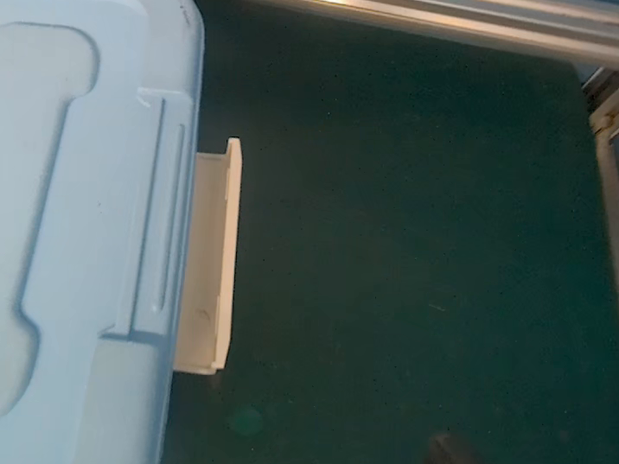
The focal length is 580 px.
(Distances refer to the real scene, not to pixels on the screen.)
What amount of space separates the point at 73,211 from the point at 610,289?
1.250 ft

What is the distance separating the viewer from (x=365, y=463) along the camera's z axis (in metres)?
0.381

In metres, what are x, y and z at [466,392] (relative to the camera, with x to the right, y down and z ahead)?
(0.091, 0.089, 0.411)

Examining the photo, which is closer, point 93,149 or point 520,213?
point 93,149

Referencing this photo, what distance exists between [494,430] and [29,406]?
0.299 m

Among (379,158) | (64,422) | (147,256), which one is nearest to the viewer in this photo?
(64,422)

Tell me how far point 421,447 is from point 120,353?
0.244 m

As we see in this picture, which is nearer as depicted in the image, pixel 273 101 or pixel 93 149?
pixel 93 149

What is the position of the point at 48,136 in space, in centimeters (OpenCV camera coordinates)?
(-10.8, -3.7, 22.3)

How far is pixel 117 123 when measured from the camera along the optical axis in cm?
22.9

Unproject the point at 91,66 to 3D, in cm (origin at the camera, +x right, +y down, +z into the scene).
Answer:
(-9.6, -6.9, 23.7)

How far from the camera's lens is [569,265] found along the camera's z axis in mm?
460

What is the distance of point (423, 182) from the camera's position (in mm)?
461

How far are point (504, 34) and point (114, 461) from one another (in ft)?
1.246

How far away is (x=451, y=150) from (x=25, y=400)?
1.210 feet

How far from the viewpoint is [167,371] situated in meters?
0.205

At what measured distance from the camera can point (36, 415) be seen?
188 millimetres

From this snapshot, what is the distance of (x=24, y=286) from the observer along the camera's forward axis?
0.200m

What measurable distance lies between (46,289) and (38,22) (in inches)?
4.74

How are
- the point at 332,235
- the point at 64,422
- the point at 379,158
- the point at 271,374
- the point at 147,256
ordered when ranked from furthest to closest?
the point at 379,158 → the point at 332,235 → the point at 271,374 → the point at 147,256 → the point at 64,422

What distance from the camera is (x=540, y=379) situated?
42.5 cm

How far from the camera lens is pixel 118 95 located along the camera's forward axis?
233 mm
